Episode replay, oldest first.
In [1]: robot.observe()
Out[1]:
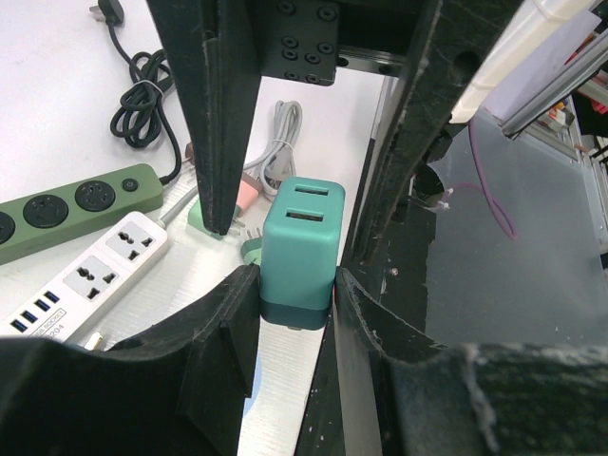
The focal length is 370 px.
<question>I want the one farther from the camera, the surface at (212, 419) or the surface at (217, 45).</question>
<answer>the surface at (217, 45)</answer>
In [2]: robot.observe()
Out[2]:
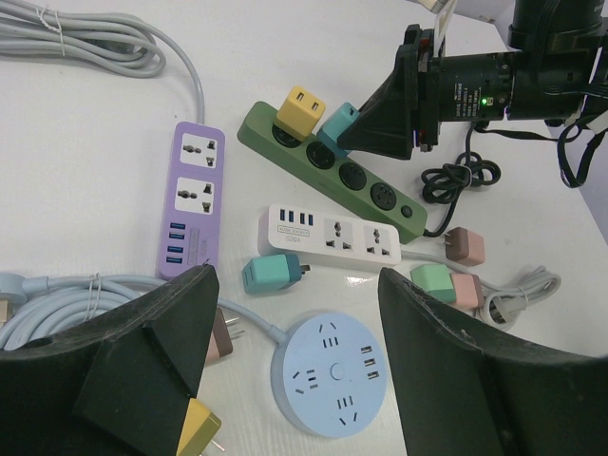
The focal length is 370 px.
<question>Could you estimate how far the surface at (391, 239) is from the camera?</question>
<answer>42.0 cm</answer>
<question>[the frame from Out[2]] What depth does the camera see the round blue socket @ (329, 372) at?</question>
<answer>33.3 cm</answer>
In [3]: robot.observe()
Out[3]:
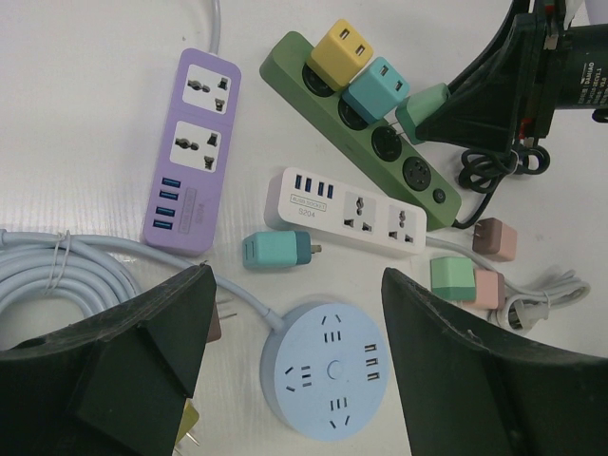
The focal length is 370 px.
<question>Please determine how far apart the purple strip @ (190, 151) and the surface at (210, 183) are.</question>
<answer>2.8 cm</answer>
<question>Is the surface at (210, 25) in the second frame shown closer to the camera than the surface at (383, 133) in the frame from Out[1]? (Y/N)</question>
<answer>N</answer>
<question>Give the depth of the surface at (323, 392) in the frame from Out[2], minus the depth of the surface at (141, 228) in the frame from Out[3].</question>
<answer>5.3 cm</answer>
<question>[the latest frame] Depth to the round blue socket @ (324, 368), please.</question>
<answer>29.6 cm</answer>
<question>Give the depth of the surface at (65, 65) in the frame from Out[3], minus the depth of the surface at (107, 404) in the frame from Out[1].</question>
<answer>22.7 cm</answer>
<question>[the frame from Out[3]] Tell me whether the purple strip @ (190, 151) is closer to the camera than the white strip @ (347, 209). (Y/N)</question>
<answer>Y</answer>
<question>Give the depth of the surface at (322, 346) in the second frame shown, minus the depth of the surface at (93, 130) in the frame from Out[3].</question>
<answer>6.6 cm</answer>
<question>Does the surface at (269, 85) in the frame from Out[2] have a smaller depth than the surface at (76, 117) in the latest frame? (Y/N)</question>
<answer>N</answer>
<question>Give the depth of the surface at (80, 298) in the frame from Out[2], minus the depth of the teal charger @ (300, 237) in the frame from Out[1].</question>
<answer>14.8 cm</answer>
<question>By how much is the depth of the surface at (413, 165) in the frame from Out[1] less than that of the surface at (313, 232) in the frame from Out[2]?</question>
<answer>25.7 cm</answer>
